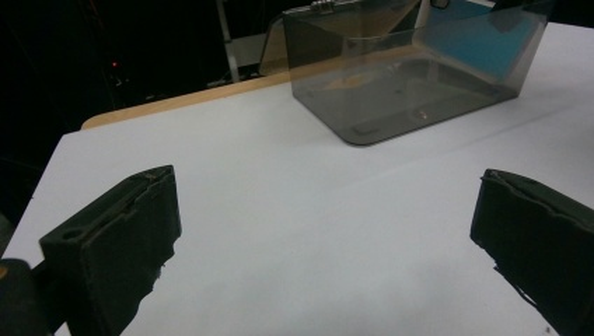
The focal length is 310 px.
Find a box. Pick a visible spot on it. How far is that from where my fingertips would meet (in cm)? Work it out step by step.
Where the fingertips would meet: pixel (323, 188), depth ≈ 11.4 cm
Box: pixel (384, 80), depth ≈ 25.3 cm
Forward = object depth - fingertip depth = 25.3 - 11.4 = 13.9 cm
Right of the fingertips ≈ 6.3 cm
Down from the fingertips ≈ -8.1 cm
Total distance = sqrt(forward^2 + right^2 + down^2) = sqrt(13.9^2 + 6.3^2 + (-8.1)^2) = 17.3 cm
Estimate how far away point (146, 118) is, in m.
0.39
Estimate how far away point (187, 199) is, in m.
0.25
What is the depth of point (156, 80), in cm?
160.3
